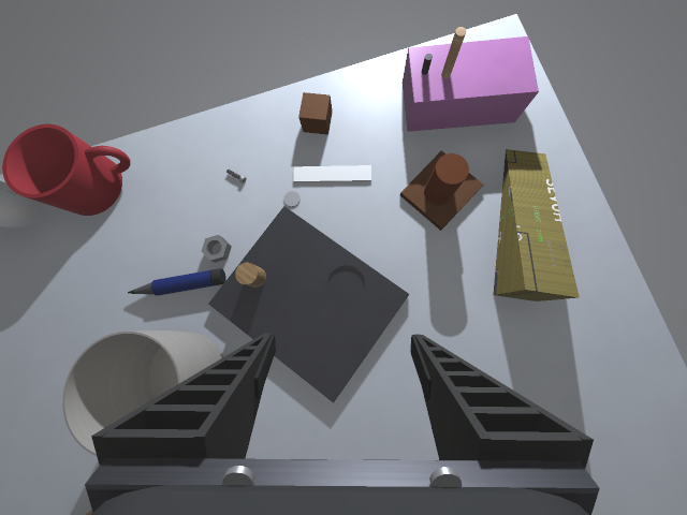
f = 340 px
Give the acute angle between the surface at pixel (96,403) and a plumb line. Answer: 1 deg
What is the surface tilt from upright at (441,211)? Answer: 90 deg
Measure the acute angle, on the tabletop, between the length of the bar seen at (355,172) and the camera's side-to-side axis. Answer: 0 deg
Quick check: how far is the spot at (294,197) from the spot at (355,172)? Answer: 7.6 cm
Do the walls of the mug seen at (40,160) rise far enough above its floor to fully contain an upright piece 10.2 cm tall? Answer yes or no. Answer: no
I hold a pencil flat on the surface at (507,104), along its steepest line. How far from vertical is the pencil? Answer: 0 deg
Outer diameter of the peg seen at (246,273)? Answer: 2.2 cm
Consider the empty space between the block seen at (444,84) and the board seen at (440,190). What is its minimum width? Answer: 3.1 cm
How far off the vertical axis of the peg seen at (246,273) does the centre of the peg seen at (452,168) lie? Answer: 21.8 cm
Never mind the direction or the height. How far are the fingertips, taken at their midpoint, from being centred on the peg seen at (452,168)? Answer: 17.1 cm
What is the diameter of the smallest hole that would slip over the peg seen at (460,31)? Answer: 0.9 cm
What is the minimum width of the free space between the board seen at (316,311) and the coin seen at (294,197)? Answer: 0.4 cm
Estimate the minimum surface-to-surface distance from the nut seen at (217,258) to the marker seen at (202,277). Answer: 1.0 cm
